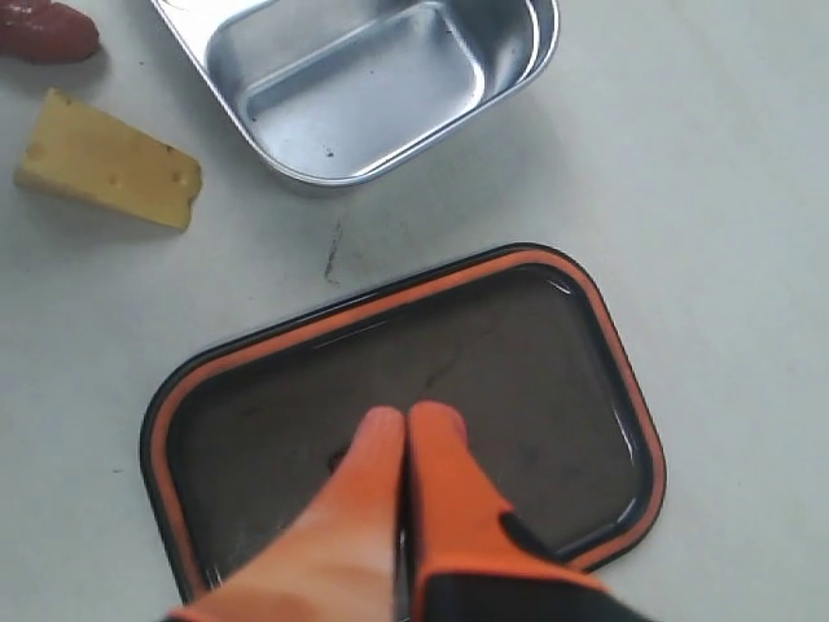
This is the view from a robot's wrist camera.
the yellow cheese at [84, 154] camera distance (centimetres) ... 25.7
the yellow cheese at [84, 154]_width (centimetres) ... 3.6
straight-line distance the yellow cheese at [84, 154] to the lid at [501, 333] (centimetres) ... 19.7
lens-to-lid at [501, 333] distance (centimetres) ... 31.0
